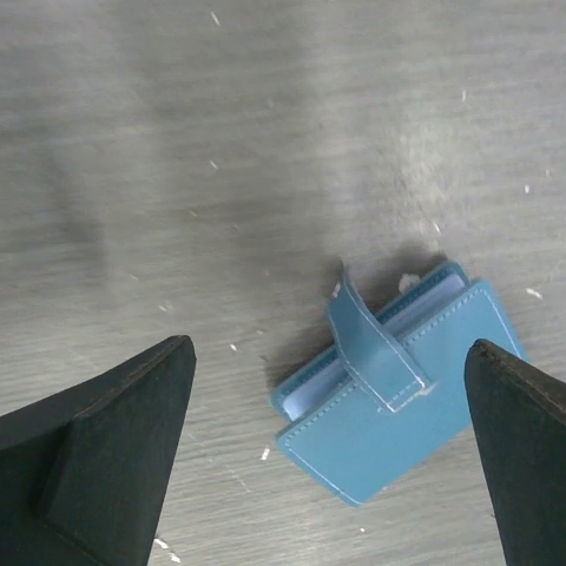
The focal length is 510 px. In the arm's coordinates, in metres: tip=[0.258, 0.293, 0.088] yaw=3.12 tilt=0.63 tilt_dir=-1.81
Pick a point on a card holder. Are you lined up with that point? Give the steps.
Card holder: at (372, 403)
Going straight down, the gripper lands at: (301, 285)
Gap right in the picture ≈ 0.025 m
Gap up in the picture ≈ -0.042 m
Picture right, in the arm's axes = (cos(yaw), sin(yaw)) = (cos(3.12), sin(3.12)) = (-1.000, 0.022)
Picture up, in the arm's axes = (-sin(yaw), cos(yaw)) = (-0.022, -1.000)
Move = gap right · picture right + gap up · picture up = 0.025 · (-1.000, 0.022) + (-0.042) · (-0.022, -1.000) = (-0.024, 0.043) m
Target = tip + move = (0.258, 0.293) + (-0.024, 0.043) = (0.234, 0.336) m
Length of the move = √((-0.024)² + 0.043²) = 0.049 m
Lined up (within 0.02 m)? 0.049 ≥ 0.02, so no
